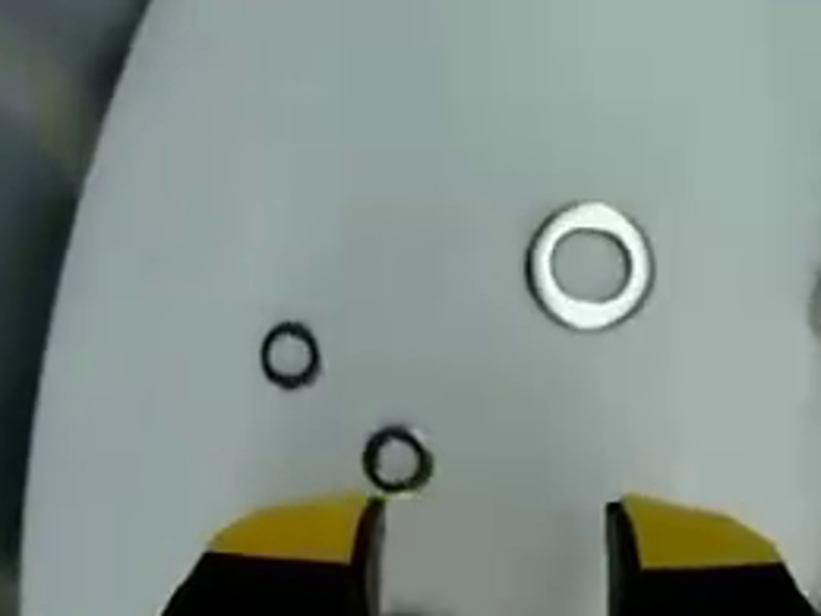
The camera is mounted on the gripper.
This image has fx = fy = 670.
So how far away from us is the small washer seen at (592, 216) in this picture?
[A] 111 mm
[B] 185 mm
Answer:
[B] 185 mm
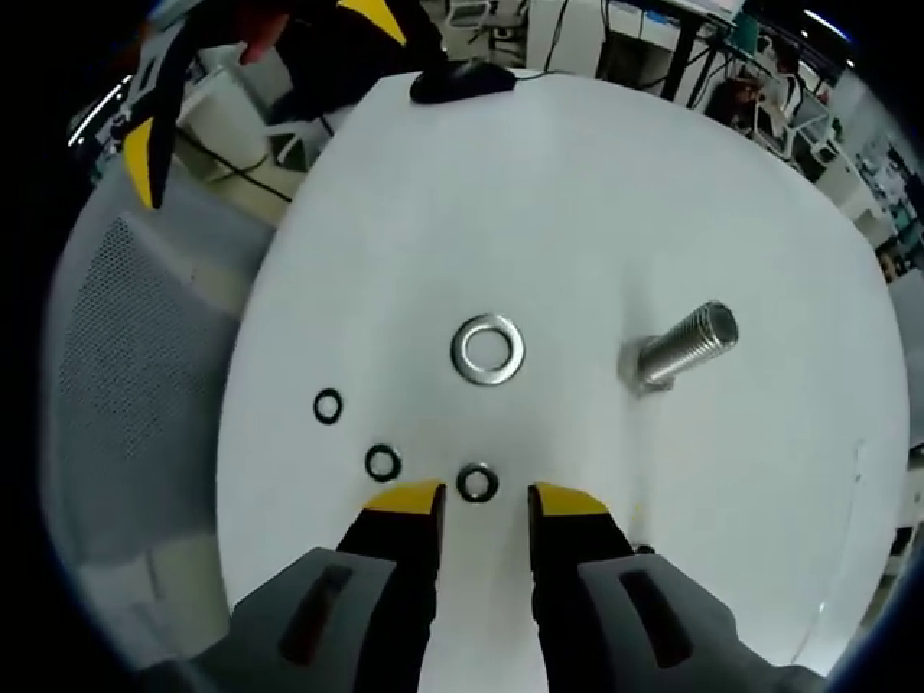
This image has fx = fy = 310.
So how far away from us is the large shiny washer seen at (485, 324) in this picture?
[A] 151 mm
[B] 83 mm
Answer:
[A] 151 mm
